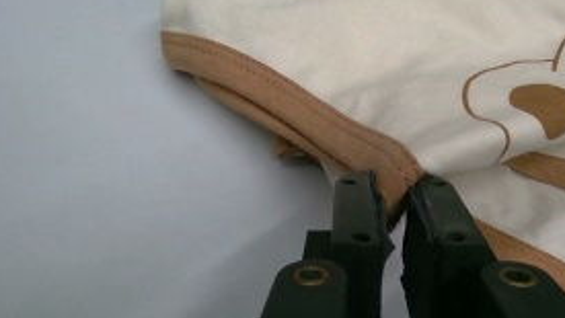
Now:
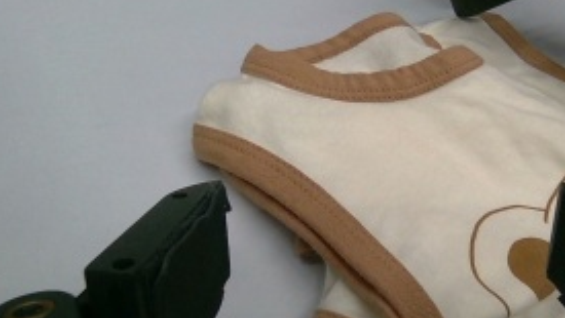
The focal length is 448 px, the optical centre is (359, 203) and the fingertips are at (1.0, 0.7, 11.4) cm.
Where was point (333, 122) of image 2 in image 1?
[303, 9]
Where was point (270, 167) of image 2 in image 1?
[239, 66]
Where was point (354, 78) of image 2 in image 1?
out of view
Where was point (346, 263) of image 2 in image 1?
[323, 150]
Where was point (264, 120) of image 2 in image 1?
[228, 17]
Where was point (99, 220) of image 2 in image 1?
[70, 134]
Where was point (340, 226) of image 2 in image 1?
[313, 115]
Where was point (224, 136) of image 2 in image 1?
[188, 40]
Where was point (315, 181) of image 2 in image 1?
[287, 78]
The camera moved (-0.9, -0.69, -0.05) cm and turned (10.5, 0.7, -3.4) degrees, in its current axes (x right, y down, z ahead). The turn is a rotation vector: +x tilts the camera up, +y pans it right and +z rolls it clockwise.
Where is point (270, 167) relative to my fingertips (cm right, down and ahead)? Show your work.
Match in image 1: (239, 66)
Lens distortion: small
Corrected for the turn = (239, 66) rotated by (-10.5, -0.7, 3.4) degrees = (244, 145)
Parallax in x = 244 - 270 = -26 px
Pixels from centre = 244 - 359 = -115 px
Depth = (focal length · move right - pixels from centre · move ahead) / parallax = (448 · (-0.9) - (-115) · (-0.05)) / (-26) = (-403.2 - 5.75) / (-26) = -408.95 / (-26) = 15.7 cm
Right of the camera = (x - centre x) · depth / focal length = (270 - 359) · 15.7 / 448 = -3.1 cm
Down from the camera = (y - centre y) · depth / focal length = (167 - 203) · 15.7 / 448 = -1.3 cm
Offset = (right, down, depth) - fingertips = (-3.1, -1.3, 15.7) - (1.0, 0.7, 11.4) = (-4.1, -2.0, 4.3) cm
Between the fingers? no
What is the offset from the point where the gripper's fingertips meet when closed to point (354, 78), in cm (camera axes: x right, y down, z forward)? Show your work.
Match in image 1: out of view, so can't triangulate
Estimated depth ≈ 17.5 cm
Right of the camera = (x - centre x) · depth / focal length = (354 - 359) · 17.5 / 448 = -0.2 cm
Down from the camera = (y - centre y) · depth / focal length = (78 - 203) · 17.5 / 448 = -4.9 cm
Offset = (right, down, depth) - fingertips = (-0.2, -4.9, 17.5) - (1.0, 0.7, 11.4) = (-1.2, -5.6, 6.1) cm
Between the fingers? no
